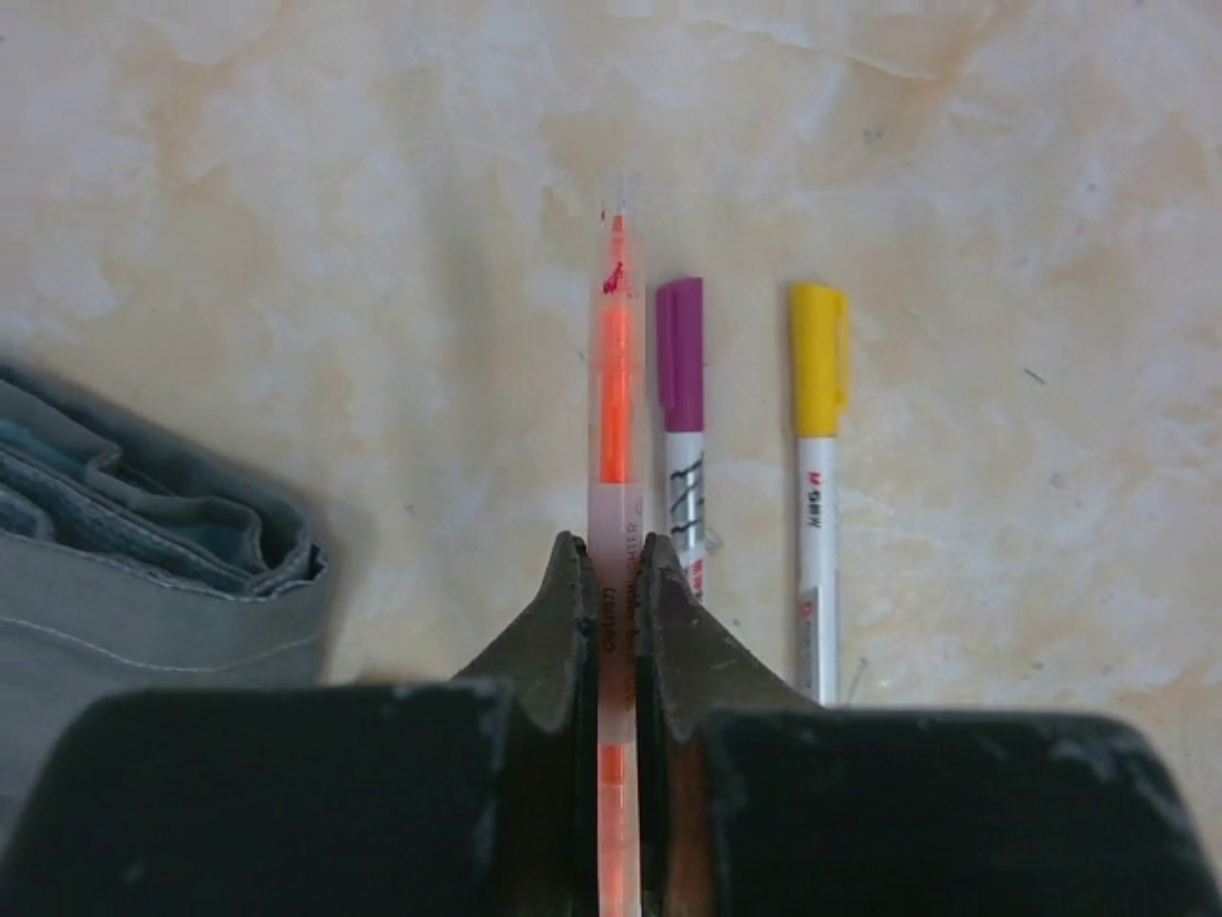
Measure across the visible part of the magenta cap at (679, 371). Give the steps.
Physical size ≈ 3.9 cm
Edges: (678, 281), (680, 430)
Size in the image = √((680 − 678)² + (430 − 281)²) = 149 px
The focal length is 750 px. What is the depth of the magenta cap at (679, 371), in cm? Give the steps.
Distance = focal length × physical size / size in the image = 750 × 3.9 / 149 = 19.6 cm
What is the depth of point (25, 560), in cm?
15.7
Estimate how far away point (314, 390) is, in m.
0.20
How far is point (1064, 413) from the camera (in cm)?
21.4
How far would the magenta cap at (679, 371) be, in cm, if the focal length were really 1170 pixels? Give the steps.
Distance = focal length × physical size / size in the image = 1170 × 3.9 / 149 = 30.6 cm
